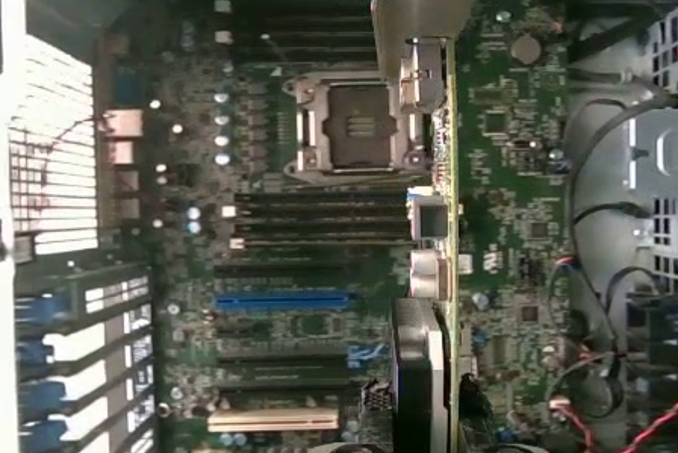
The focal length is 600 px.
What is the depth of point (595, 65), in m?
0.42
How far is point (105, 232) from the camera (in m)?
0.37
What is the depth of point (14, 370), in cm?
25.5
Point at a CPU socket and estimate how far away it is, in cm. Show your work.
Position in the image: (356, 137)
Edge pixels: (297, 127), (421, 127)
Size in pixels = 421 − 297 = 124 px
Physical size ≈ 8.3 cm
Depth = focal length × physical size ÷ size in pixels = 600 × 8.3 ÷ 124 = 40.2 cm
